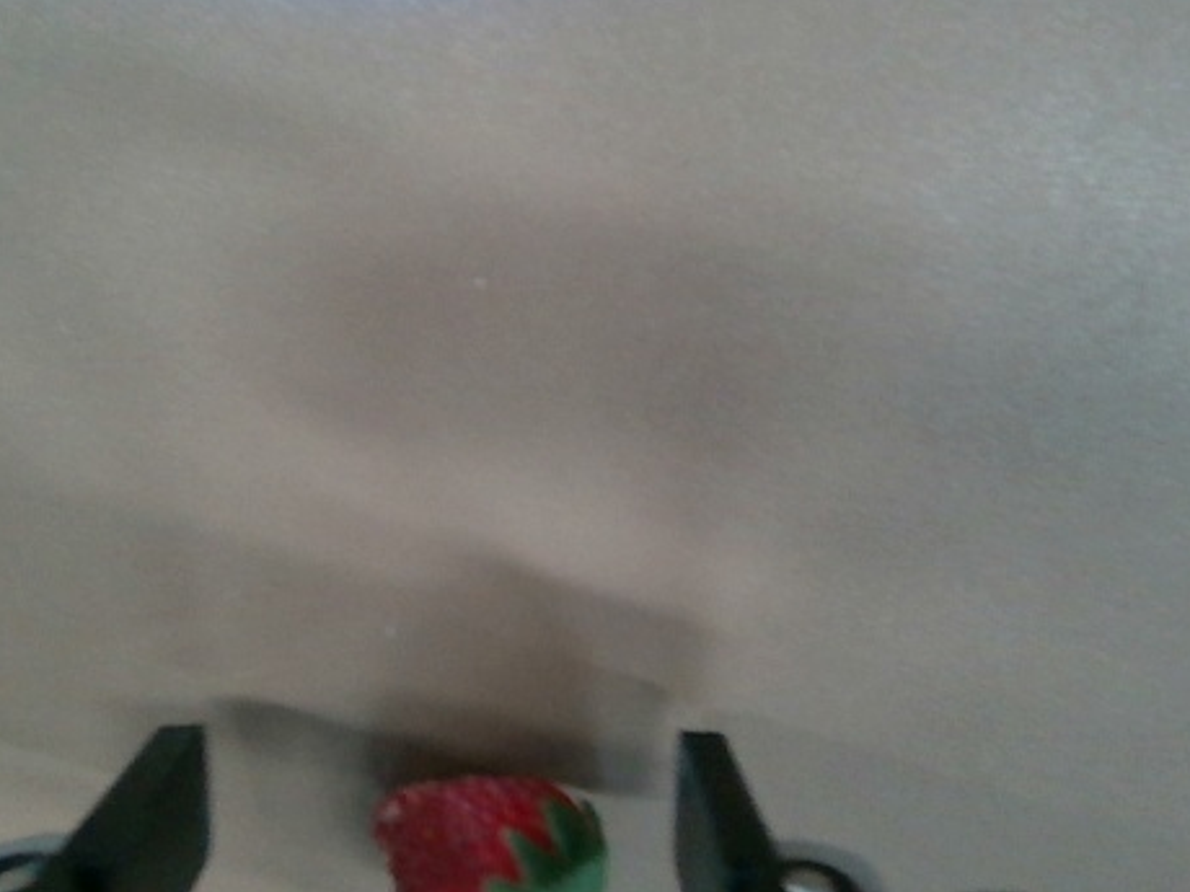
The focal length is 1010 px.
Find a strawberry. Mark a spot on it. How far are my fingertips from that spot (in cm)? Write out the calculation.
Where the fingertips would meet: pixel (450, 769), depth ≈ 16.4 cm
Strawberry: pixel (495, 854), depth ≈ 14.0 cm
Forward = object depth − fingertip depth = 14.0 − 16.4 = -2.4 cm
Right of the fingertips ≈ 0.8 cm
Down from the fingertips ≈ 0.3 cm
Distance = √(forward² + right² + down²) = √((-2.4)² + 0.8² + 0.3²) = 2.5 cm
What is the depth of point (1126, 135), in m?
0.128
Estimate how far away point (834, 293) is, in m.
0.135
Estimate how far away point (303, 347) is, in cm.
13.9
